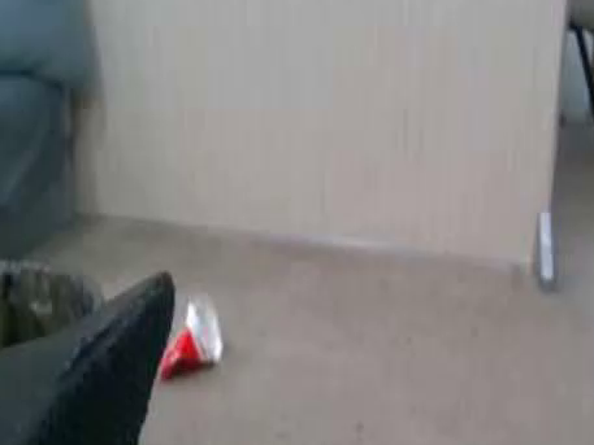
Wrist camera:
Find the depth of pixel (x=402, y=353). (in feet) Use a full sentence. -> The depth of pixel (x=402, y=353) is 3.8 feet.
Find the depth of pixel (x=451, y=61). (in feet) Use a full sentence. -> The depth of pixel (x=451, y=61) is 4.9 feet.
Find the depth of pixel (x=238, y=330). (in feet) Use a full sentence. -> The depth of pixel (x=238, y=330) is 4.1 feet.
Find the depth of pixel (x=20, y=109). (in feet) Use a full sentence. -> The depth of pixel (x=20, y=109) is 5.0 feet.
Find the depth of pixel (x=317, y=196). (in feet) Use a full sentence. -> The depth of pixel (x=317, y=196) is 5.4 feet.
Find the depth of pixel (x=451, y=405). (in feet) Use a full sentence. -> The depth of pixel (x=451, y=405) is 3.4 feet.
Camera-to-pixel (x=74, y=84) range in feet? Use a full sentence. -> Pixel (x=74, y=84) is at a depth of 5.5 feet.
